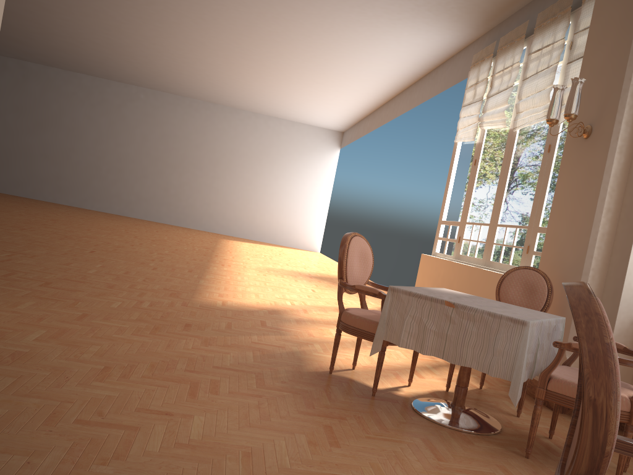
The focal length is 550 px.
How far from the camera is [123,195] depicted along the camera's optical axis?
17.0 m

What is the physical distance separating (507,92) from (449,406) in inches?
173

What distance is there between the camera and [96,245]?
7.98 meters

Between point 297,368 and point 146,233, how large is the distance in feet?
30.4

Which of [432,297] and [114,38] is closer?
[432,297]

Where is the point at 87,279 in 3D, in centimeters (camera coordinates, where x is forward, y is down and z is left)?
(521, 33, 218)

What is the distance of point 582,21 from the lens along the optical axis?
5.10 meters

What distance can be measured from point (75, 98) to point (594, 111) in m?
16.1

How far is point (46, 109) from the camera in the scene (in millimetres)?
16512

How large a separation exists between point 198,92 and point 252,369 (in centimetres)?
1396

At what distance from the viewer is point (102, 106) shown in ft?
54.9

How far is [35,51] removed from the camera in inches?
577

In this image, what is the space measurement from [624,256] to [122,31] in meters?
10.6

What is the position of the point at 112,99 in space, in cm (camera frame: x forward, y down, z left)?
(1676, -443, 625)

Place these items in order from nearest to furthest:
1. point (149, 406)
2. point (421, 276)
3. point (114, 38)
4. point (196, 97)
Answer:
point (149, 406), point (421, 276), point (114, 38), point (196, 97)

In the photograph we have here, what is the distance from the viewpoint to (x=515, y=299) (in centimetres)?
388

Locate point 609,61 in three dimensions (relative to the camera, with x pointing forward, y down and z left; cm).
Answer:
(382, -127, -204)

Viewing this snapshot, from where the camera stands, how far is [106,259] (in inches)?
267

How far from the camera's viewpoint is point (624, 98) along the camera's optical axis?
11.9 feet

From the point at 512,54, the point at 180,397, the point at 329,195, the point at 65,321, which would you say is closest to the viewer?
the point at 180,397

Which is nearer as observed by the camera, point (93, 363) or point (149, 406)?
point (149, 406)

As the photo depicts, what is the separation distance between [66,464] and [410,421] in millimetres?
1744

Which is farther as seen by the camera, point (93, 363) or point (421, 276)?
point (421, 276)
